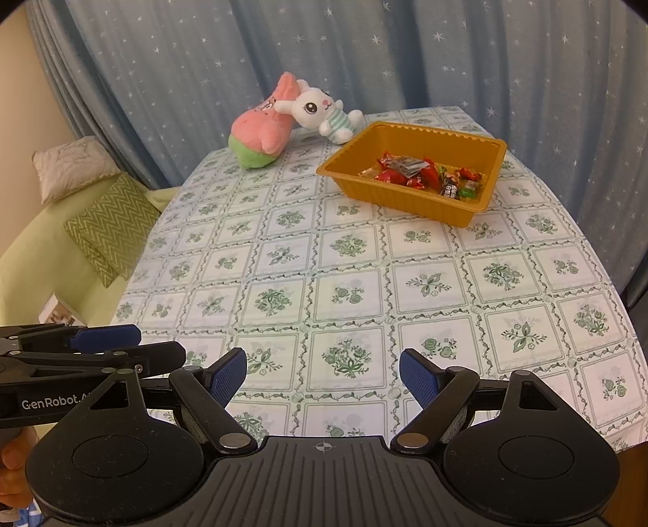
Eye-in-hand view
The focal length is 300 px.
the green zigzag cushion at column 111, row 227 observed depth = 107.4 cm
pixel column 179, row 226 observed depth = 59.6 cm
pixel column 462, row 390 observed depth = 7.7 cm
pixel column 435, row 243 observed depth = 39.5 cm
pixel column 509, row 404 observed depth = 6.4 cm
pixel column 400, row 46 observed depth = 65.7 cm
